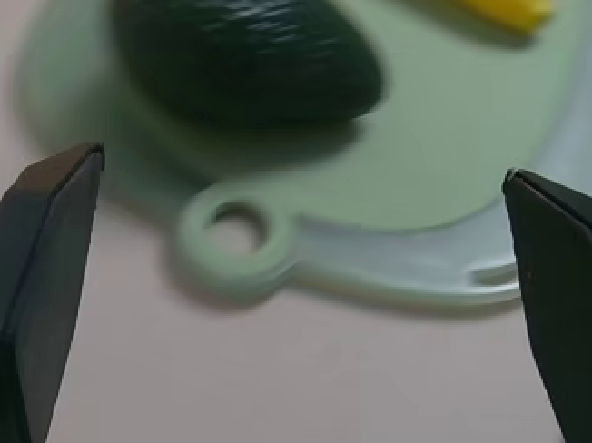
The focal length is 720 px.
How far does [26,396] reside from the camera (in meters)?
0.09

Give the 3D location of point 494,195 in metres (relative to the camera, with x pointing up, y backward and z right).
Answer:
(0.009, -0.242, 0.065)

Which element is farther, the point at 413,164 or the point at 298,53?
the point at 413,164

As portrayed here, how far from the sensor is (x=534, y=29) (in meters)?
0.28

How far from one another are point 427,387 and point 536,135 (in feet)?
0.33

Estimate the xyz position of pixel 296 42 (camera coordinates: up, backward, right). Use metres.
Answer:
(0.052, -0.204, 0.000)

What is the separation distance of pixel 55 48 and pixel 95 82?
24 millimetres

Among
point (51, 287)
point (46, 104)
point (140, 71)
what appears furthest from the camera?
point (46, 104)

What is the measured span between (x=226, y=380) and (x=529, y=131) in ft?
0.45

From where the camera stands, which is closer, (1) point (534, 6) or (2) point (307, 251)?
(2) point (307, 251)

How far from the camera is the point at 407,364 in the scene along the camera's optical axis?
0.21m

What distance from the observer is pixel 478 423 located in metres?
0.21

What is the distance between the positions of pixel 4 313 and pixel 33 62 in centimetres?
19.5

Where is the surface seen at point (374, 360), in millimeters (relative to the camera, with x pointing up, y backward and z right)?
(-39, -212, 22)

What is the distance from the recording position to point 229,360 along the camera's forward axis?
0.21m

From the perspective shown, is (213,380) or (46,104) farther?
(46,104)

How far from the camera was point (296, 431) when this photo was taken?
0.20 metres

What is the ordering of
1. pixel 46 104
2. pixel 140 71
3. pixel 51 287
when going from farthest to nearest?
pixel 46 104 > pixel 140 71 > pixel 51 287

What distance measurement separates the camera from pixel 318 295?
218mm

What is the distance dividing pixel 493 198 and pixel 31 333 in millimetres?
184

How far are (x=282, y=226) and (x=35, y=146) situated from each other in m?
0.09

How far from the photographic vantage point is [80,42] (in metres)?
0.26

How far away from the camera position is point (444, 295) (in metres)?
0.22
